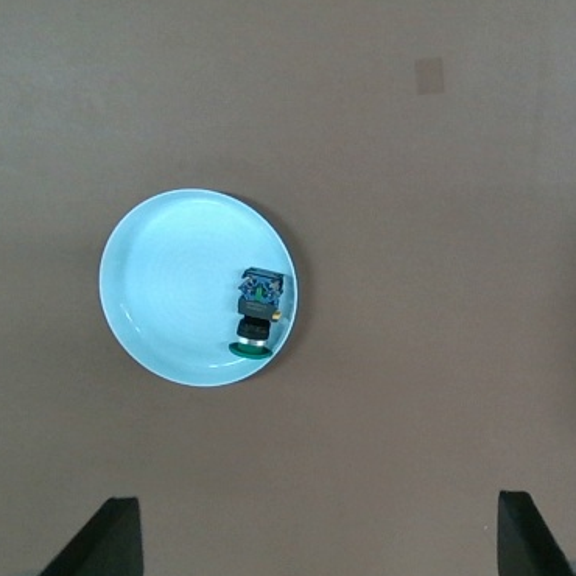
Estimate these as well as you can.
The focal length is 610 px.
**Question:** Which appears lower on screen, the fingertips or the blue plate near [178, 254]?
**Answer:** The fingertips.

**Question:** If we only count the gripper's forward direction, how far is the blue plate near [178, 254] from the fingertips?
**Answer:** 401 mm.

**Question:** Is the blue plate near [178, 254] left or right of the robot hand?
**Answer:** Left.

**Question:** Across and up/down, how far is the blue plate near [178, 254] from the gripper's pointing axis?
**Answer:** Left: 161 mm / up: 47 mm.

